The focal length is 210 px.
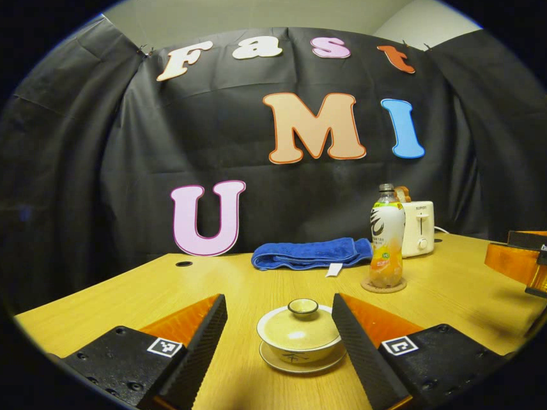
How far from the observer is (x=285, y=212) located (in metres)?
0.701

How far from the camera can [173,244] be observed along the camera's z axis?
0.703 metres

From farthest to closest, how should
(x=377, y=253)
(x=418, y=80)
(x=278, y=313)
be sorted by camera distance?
1. (x=418, y=80)
2. (x=377, y=253)
3. (x=278, y=313)

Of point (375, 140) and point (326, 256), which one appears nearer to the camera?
point (326, 256)

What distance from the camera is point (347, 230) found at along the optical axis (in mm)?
685

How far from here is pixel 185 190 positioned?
28.99 inches

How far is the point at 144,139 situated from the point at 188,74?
15.64 inches

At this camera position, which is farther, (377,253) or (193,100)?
(193,100)

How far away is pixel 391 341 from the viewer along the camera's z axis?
0.195 feet

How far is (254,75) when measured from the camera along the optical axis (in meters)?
0.670

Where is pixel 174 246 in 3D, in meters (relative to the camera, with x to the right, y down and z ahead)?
(-0.378, 0.176, 0.702)

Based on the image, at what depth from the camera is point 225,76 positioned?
679mm

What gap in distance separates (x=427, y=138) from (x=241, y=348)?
951 millimetres

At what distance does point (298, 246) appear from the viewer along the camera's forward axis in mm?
607

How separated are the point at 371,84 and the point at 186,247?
1.037 m

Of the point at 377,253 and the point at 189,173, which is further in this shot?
the point at 189,173

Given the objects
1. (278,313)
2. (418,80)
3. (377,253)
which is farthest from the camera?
(418,80)

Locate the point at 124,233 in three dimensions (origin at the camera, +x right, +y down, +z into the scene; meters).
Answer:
(-0.572, 0.120, 0.629)

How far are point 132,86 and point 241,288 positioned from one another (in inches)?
44.84

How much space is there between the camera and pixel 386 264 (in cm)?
28.7

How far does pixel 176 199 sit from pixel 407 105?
104.6 cm

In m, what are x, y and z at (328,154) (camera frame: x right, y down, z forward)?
(0.186, -0.196, 0.663)

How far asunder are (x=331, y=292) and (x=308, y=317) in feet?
0.674
